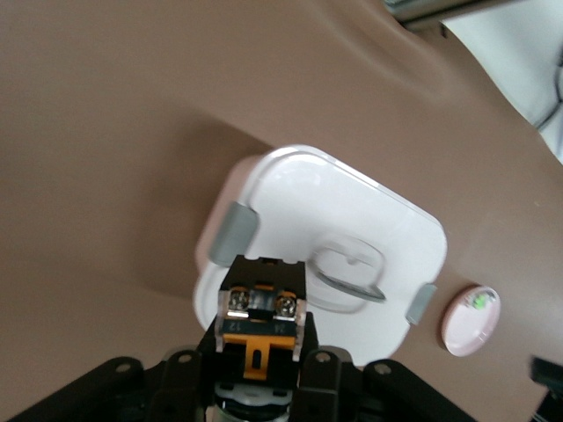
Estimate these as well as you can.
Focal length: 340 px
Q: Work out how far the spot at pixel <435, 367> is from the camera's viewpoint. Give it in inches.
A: Approx. 33.1 inches
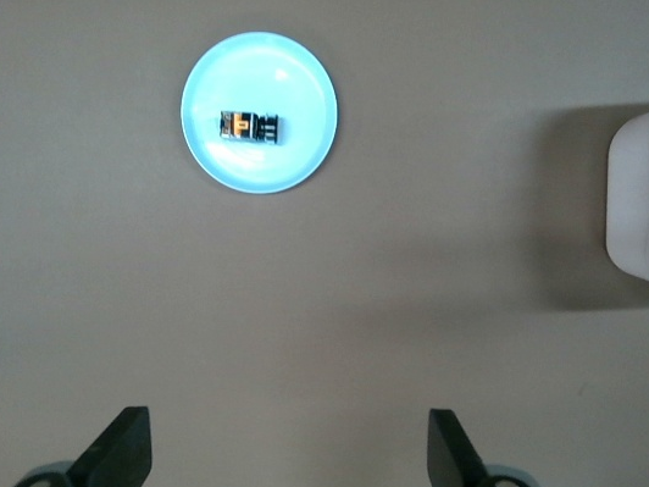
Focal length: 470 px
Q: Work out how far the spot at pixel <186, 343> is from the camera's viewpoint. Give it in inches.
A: Approx. 24.0 inches
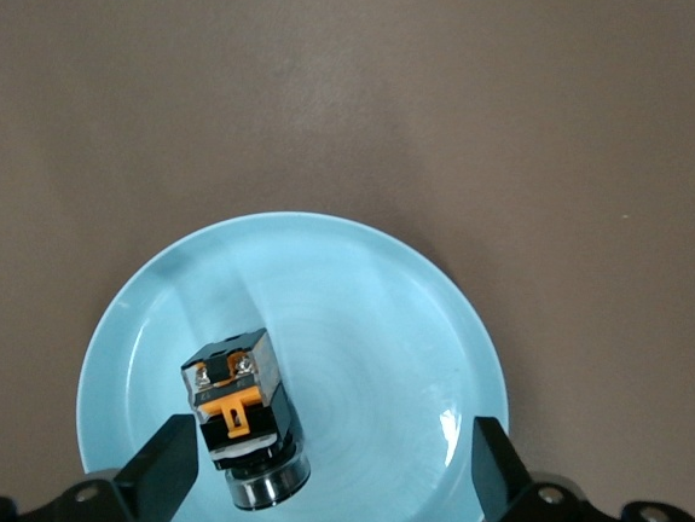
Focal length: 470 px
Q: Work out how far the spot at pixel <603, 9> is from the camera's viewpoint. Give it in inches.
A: Approx. 8.0 inches
